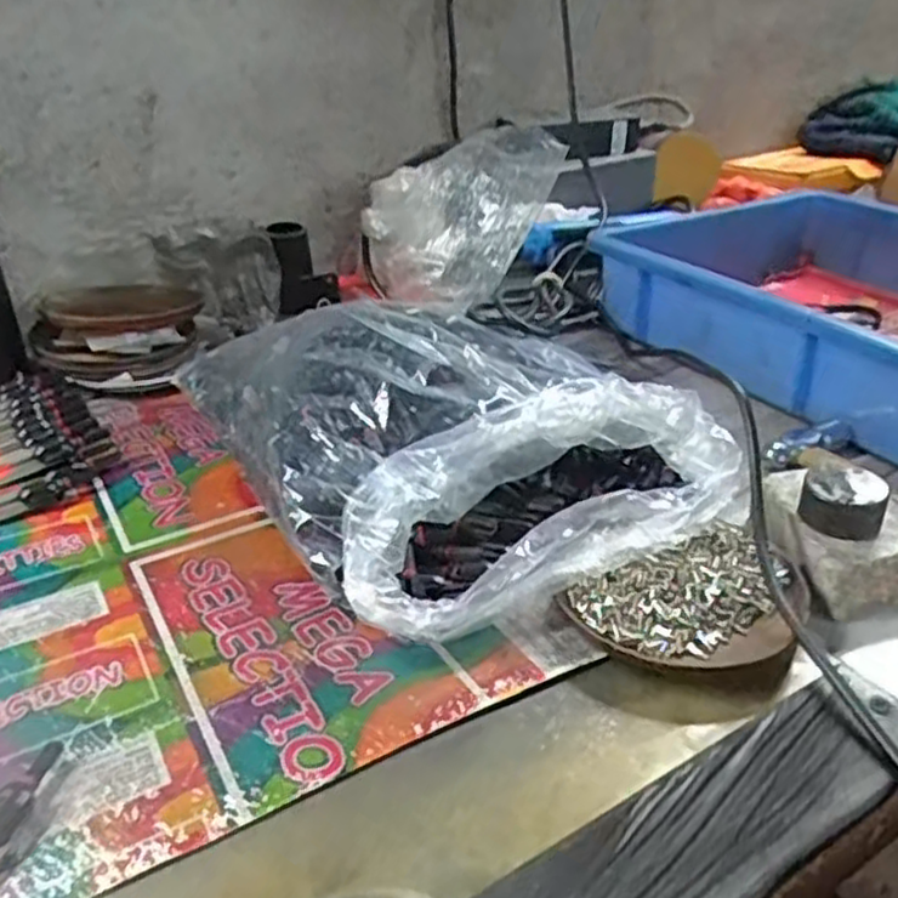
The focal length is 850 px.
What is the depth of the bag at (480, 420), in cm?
49.6
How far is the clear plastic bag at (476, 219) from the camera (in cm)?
69.9
